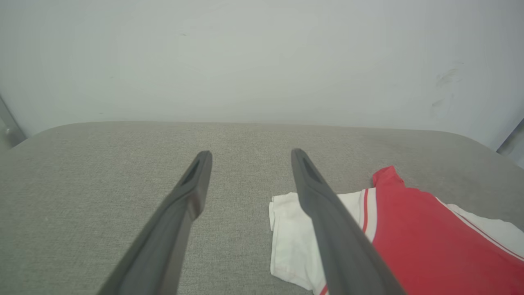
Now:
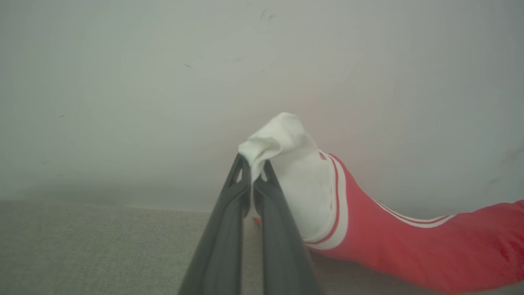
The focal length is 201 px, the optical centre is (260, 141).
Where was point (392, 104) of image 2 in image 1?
[319, 41]
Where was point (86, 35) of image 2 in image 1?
[110, 28]
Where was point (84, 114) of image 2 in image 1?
[115, 82]
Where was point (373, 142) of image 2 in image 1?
[314, 72]
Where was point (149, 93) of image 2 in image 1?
[154, 60]
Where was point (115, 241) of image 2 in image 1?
[151, 130]
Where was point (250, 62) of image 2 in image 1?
[214, 27]
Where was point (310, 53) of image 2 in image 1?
[252, 14]
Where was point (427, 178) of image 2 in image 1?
[366, 97]
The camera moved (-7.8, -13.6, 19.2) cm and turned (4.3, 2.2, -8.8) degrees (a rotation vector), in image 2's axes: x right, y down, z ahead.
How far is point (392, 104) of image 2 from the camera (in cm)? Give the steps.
In image 1: (319, 41)
Lens distortion: small
Corrected for the turn = (319, 41) rotated by (-4.3, -2.2, 8.8) degrees = (322, 69)
Parallax in x = 322 − 392 = -70 px
Pixels from centre = 322 − 260 = 62 px
Depth = (focal length × move right − pixels from centre × move ahead) / parallax = (201 × (-7.8) − 62 × 19.2) / (-70) = (-1567.8 − 1190.4) / (-70) = -2758.2 / (-70) = 39.4 cm
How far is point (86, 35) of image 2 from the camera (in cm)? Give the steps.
In image 1: (110, 28)
Lens distortion: too large to triangulate
Depth by eye ≈ 29.5 cm
